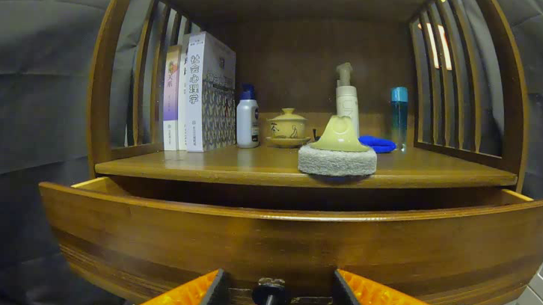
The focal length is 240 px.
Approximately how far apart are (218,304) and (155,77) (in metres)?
0.439

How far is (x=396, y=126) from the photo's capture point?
1.497 feet

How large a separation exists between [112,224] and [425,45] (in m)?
0.615

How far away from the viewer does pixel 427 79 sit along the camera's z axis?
1.499 feet

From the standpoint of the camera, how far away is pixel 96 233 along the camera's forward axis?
158 mm

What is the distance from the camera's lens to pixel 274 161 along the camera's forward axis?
296 mm

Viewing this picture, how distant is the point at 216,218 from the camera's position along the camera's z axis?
137mm

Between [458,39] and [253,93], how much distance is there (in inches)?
16.19

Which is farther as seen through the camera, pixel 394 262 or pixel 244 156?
pixel 244 156

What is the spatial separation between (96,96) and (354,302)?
1.235 feet

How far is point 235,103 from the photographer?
595mm

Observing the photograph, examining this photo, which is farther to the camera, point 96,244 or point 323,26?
point 323,26

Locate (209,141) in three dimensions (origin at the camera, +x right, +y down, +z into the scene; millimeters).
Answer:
(-114, -24, 438)

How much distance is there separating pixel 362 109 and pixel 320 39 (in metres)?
0.232

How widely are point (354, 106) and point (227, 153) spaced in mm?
277

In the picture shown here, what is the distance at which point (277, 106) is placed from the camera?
58.7 cm

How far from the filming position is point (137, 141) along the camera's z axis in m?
0.379

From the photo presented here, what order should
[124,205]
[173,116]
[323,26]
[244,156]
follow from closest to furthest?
[124,205] → [244,156] → [173,116] → [323,26]

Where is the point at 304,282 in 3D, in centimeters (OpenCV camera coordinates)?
(2.1, 9.4, 13.3)

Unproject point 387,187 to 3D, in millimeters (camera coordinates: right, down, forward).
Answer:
(107, 36, 208)

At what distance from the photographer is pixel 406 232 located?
0.396 feet

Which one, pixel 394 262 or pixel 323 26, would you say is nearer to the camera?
pixel 394 262

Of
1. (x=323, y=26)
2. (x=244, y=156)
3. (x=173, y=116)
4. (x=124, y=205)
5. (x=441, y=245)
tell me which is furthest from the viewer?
(x=323, y=26)
